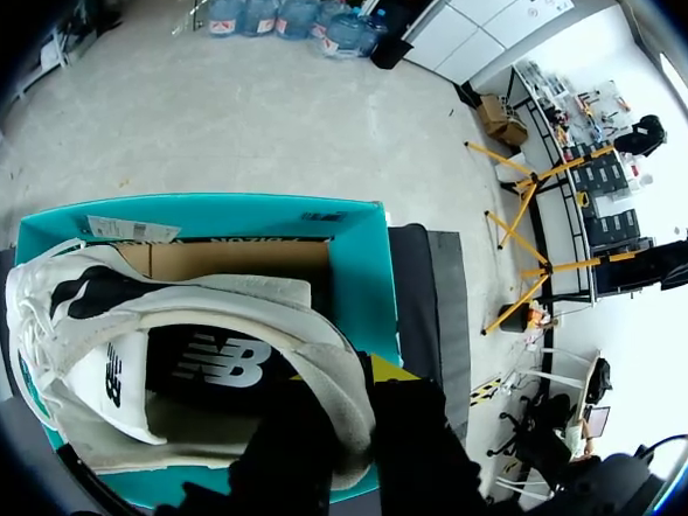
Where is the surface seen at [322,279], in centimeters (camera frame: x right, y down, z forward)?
(-2.9, 3.0, 33.6)

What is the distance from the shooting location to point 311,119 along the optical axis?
127.0 centimetres

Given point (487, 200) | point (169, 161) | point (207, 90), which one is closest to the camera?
point (169, 161)

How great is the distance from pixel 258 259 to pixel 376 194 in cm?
113.2

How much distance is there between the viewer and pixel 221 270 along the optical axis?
0.288m

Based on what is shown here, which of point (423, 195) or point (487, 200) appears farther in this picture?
point (487, 200)

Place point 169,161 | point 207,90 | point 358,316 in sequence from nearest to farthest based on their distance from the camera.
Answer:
point 358,316 < point 169,161 < point 207,90

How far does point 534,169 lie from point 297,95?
6.991 feet

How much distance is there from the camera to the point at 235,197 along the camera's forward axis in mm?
168

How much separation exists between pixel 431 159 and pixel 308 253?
5.190ft

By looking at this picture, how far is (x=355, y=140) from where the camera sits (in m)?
1.357

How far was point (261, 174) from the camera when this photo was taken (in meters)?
1.108

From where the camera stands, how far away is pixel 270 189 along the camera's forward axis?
3.661ft

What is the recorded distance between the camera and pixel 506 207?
189.2 centimetres

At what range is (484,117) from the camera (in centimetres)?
200.4

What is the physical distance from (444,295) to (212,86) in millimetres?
1623

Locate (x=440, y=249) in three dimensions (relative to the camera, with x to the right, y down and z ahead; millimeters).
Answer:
(185, -18, 444)

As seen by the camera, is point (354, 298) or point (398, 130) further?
point (398, 130)

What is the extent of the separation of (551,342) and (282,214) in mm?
2887

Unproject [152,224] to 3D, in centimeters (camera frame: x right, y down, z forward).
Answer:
(-18.5, -3.3, 18.2)

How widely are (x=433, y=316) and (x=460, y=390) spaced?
7.21 inches

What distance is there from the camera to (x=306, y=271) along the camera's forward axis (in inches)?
12.95
